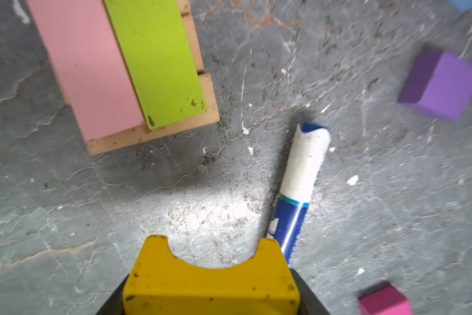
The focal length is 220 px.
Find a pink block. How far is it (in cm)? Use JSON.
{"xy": [67, 7], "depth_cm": 9.3}
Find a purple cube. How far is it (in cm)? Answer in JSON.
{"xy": [443, 79], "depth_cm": 12.7}
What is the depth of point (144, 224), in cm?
14.9
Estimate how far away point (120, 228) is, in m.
0.148
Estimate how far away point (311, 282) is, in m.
0.170
